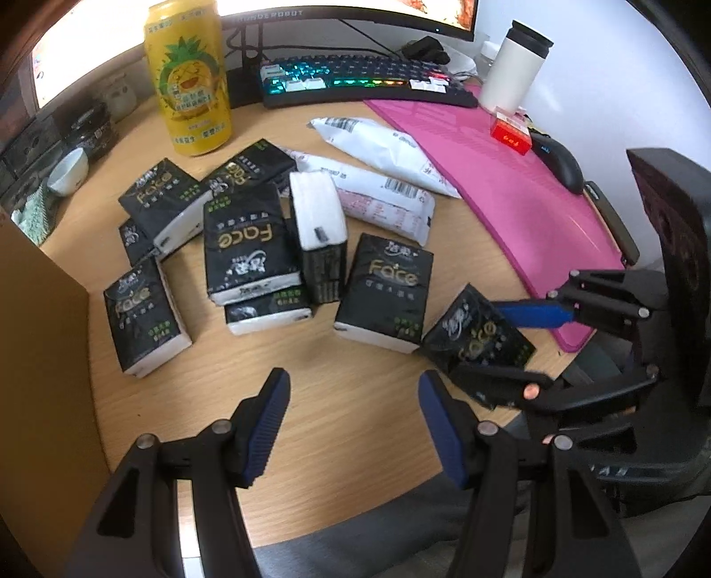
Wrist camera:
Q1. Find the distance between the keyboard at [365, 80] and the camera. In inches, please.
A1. 10.0 in.

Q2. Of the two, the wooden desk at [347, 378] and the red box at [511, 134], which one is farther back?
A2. The red box.

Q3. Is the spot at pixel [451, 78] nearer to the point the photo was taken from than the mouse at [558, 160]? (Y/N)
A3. N.

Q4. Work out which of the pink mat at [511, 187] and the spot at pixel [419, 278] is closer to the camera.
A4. The spot at pixel [419, 278].

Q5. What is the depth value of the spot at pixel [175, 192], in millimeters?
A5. 131 mm.

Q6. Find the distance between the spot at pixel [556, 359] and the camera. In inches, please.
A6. 6.6 in.

